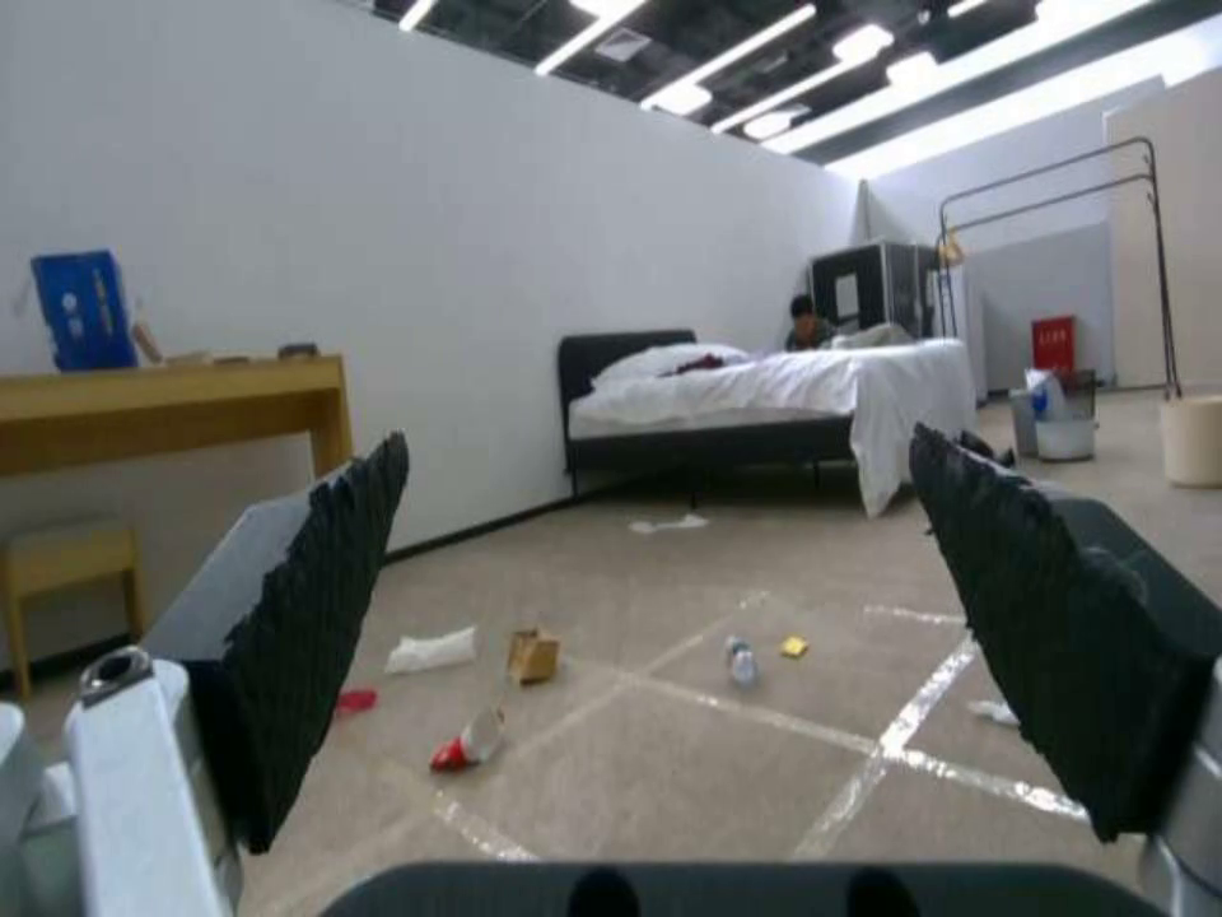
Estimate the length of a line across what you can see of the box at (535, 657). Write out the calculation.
Real size ≈ 13.2 cm
Edge pixels: (509, 657), (558, 657)
Apparent size = 558 - 509 = 49 px
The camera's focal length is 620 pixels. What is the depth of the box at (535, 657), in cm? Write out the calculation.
Depth = focal length * real size / apparent size = 620 * 13.2 / 49 = 167.0 cm
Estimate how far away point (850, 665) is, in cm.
141.0
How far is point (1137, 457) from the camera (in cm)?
292.4
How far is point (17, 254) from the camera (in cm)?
224.5
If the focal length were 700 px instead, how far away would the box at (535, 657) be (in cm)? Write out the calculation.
Depth = focal length * real size / apparent size = 700 * 13.2 / 49 = 188.6 cm
